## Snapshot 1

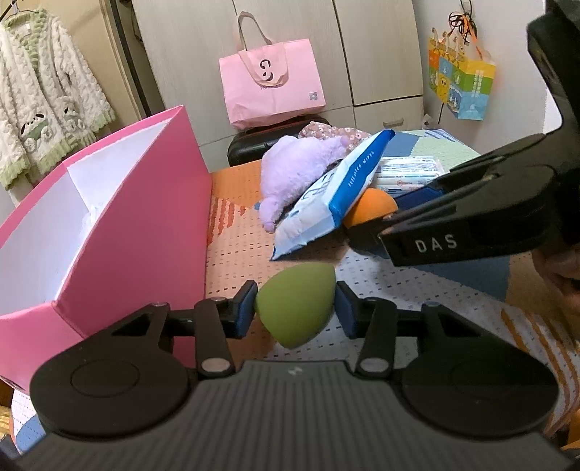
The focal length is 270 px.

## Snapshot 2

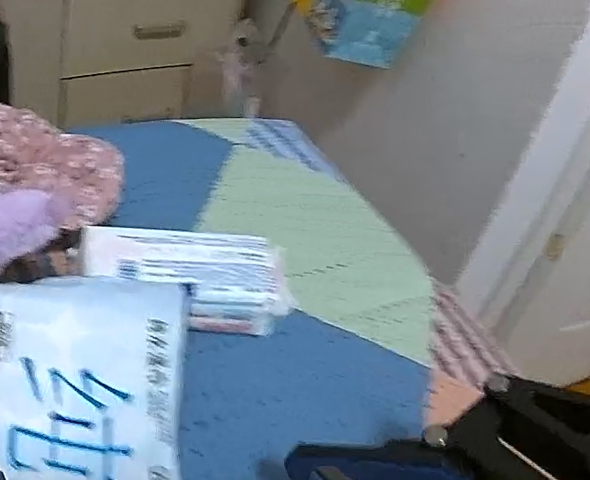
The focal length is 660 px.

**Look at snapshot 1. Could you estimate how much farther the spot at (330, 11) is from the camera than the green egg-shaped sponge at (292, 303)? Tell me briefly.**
It's 62.0 centimeters deeper.

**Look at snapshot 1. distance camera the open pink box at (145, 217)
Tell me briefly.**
Estimated at 13.2 centimeters.

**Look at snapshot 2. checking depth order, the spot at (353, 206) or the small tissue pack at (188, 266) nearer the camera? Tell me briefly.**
The small tissue pack at (188, 266) is closer.

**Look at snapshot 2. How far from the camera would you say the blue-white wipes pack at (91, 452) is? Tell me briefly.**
I'd estimate 18.8 centimeters.

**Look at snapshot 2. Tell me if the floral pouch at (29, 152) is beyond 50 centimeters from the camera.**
No.

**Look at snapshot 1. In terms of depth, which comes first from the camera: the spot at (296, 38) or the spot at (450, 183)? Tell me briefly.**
The nearer one is the spot at (450, 183).

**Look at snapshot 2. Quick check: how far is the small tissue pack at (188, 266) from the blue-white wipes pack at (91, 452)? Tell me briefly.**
That's roughly 9.4 centimeters.

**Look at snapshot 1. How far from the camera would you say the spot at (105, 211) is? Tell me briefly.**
Its depth is about 9.6 centimeters.

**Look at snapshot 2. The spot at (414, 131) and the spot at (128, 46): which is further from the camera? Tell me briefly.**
That's the spot at (128, 46).

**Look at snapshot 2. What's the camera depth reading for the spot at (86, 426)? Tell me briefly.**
It's about 19.4 centimeters away.

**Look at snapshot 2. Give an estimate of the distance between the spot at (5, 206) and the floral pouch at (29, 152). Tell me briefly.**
Just about 7.5 centimeters.

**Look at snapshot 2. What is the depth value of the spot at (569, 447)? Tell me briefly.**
It's about 16.5 centimeters away.

